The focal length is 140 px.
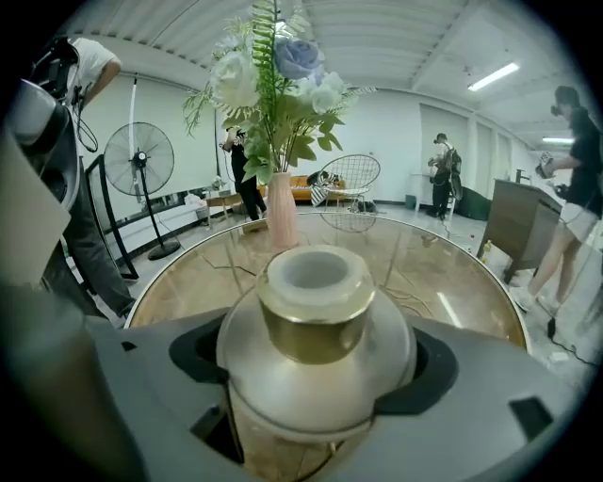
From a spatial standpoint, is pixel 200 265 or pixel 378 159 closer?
pixel 200 265

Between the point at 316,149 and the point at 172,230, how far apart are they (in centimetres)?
318.7

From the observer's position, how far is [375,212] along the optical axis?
2271 mm

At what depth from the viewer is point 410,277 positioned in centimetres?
31.1

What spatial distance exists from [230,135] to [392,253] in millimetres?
1782

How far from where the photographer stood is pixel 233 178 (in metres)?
2.650

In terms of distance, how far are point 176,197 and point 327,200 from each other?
8.858 ft

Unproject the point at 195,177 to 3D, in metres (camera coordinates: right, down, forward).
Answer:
(-1.964, -1.160, 2.133)

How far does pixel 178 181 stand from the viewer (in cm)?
182.4

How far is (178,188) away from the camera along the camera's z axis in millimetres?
1844

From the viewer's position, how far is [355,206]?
2420 mm

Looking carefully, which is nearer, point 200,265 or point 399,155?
point 200,265

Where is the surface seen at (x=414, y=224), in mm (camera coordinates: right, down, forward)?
(1578, -228, 1718)

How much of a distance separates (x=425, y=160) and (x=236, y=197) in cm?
389.9

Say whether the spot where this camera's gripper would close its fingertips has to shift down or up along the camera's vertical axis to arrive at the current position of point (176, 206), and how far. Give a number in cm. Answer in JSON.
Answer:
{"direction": "up", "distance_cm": 60.9}

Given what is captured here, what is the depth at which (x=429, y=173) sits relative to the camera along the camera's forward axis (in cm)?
210.7

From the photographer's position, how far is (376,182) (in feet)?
9.450

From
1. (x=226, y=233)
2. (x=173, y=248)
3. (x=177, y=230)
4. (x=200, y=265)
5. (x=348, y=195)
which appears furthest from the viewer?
(x=177, y=230)

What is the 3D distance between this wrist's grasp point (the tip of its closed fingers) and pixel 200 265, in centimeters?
28.9

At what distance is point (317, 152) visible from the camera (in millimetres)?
2941

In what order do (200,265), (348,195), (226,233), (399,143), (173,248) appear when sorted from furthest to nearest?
1. (399,143)
2. (173,248)
3. (348,195)
4. (226,233)
5. (200,265)

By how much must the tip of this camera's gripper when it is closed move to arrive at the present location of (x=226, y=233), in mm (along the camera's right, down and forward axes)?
(-196, -71, 249)

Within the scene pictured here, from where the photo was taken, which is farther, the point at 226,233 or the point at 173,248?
the point at 173,248

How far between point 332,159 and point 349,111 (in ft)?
3.832

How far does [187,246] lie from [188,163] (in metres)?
1.661

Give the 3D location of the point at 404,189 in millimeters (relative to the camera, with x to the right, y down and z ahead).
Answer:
(2331, -1166, 2759)

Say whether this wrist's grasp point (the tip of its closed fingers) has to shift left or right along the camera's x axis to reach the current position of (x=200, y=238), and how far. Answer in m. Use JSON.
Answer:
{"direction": "left", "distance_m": 1.289}
